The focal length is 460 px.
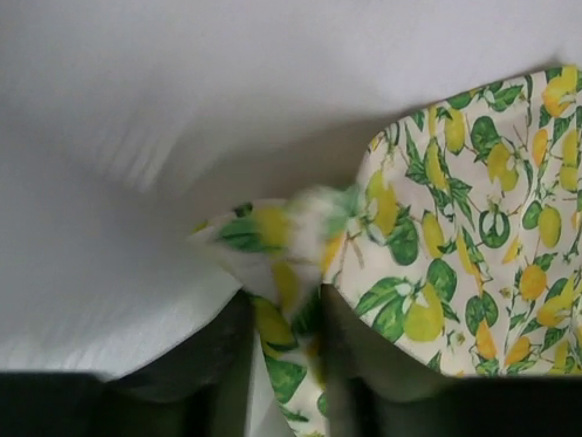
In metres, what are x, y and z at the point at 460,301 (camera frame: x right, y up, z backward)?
(0.077, -0.037, -0.205)

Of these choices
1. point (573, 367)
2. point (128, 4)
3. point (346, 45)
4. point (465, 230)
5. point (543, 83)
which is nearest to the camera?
point (128, 4)

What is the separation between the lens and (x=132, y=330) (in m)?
0.140

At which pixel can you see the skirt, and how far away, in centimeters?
(511, 226), 23.7 centimeters

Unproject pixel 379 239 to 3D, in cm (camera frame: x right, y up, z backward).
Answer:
(3.3, -0.8, -17.0)

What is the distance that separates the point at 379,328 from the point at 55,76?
0.133 metres

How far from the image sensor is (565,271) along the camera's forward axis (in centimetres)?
29.1

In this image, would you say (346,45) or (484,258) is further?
(484,258)

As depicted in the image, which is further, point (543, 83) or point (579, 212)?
point (579, 212)

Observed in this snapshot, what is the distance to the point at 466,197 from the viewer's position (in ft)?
0.721

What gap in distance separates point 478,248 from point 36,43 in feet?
0.645

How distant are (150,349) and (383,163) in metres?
0.107

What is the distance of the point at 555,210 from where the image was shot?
27.8 centimetres

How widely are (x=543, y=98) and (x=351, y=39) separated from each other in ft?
0.489

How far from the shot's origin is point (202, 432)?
0.199ft

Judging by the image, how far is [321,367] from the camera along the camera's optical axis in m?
0.139

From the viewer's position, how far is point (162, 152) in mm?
132

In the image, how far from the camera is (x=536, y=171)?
25.5 centimetres
